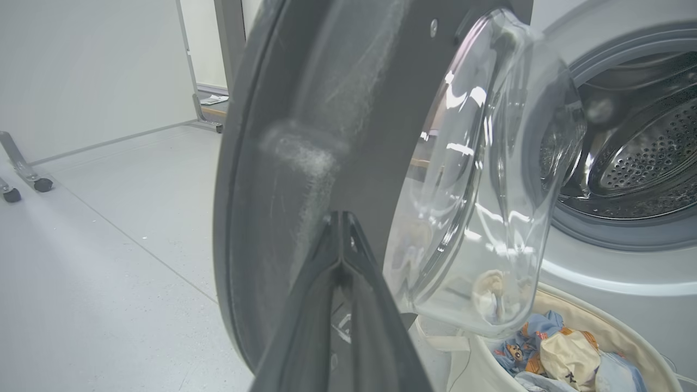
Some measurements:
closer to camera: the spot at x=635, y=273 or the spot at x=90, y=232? The spot at x=635, y=273 is in front.
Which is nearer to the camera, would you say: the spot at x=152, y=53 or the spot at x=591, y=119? The spot at x=591, y=119 is closer to the camera.
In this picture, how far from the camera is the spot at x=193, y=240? Estimated at 87.7 centimetres.
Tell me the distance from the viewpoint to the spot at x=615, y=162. 64.8 centimetres.
